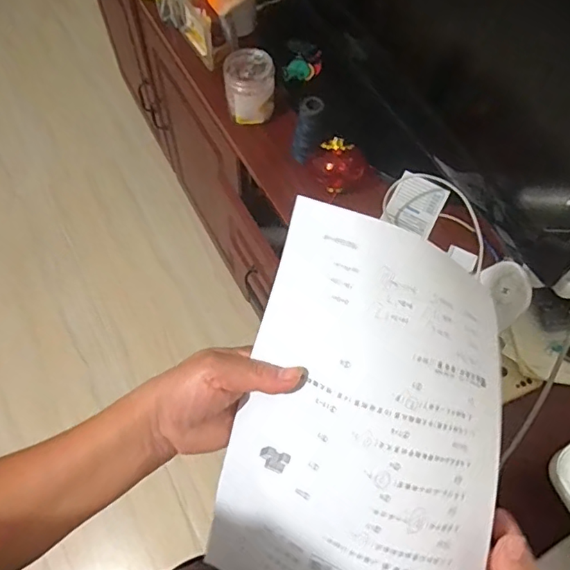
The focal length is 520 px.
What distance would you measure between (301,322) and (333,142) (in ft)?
1.694

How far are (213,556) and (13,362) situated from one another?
1.241 m

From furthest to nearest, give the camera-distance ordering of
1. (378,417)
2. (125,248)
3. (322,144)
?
(125,248) > (322,144) > (378,417)

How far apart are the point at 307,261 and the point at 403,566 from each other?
20.6 cm

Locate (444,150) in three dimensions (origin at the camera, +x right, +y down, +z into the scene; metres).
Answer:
(0.249, -0.209, 0.804)

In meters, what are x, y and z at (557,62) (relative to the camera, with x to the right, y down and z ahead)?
(0.465, -0.378, 0.878)

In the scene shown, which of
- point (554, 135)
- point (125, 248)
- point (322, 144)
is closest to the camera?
point (322, 144)

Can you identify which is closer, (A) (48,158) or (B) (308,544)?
(B) (308,544)

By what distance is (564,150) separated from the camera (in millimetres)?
900

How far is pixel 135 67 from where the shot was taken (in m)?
1.359

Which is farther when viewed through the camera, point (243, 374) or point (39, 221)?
point (39, 221)

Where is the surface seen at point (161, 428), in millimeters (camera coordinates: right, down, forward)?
(-82, 94, 342)

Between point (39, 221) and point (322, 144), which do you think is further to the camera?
point (39, 221)

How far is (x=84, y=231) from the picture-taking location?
1645 mm

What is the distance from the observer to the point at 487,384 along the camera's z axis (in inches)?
14.48

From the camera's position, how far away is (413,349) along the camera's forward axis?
1.076 feet

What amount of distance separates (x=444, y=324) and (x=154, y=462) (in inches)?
8.45

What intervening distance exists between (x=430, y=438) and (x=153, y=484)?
1.029 metres

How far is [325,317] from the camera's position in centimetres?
33.1

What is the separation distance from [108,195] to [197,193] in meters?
0.486

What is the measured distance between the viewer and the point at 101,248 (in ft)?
5.269

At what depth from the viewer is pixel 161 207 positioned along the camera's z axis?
1626 mm

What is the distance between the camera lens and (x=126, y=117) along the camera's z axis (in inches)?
68.54
